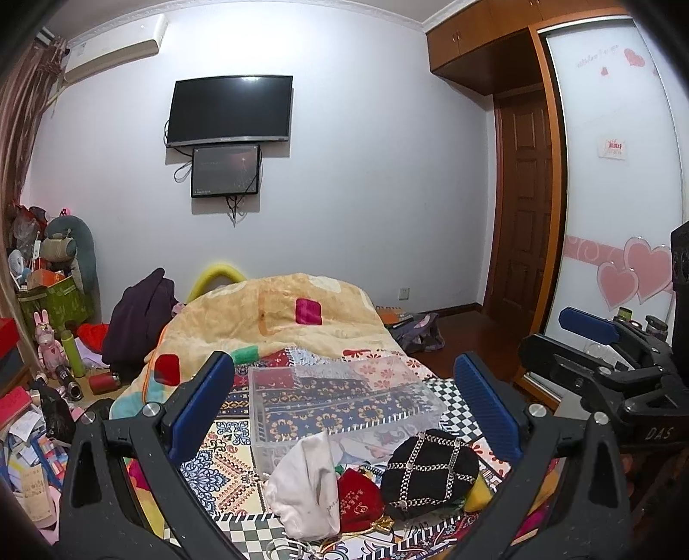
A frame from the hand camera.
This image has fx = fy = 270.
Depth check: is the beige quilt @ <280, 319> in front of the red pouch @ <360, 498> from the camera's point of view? no
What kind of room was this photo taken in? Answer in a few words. A bedroom
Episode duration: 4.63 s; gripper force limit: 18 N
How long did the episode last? The episode lasted 4.63 s.
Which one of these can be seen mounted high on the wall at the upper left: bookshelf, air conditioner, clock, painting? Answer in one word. Conditioner
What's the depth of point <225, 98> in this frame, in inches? roughly 45 inches
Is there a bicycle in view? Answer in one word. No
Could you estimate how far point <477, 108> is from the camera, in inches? roughly 70 inches
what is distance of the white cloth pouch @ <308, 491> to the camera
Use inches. roughly 8 inches
